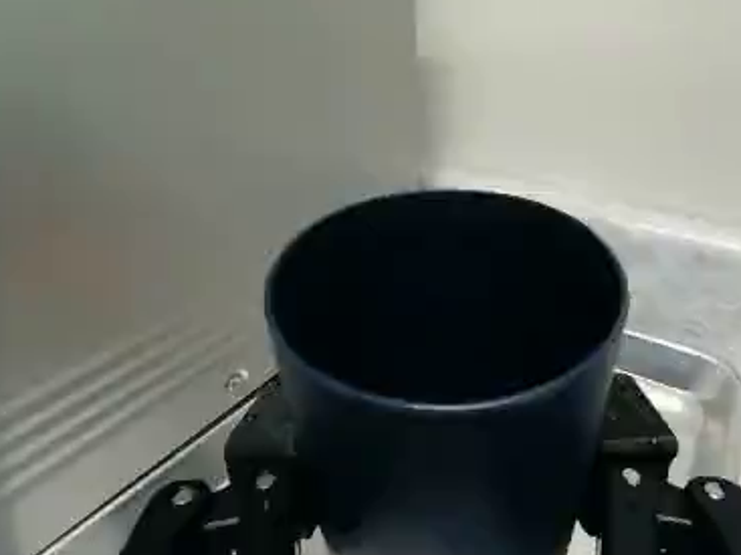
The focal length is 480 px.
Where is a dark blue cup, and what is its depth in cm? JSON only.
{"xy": [447, 325], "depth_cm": 16.4}
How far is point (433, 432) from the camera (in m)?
0.082
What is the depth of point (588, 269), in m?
0.131
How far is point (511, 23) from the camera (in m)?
0.338
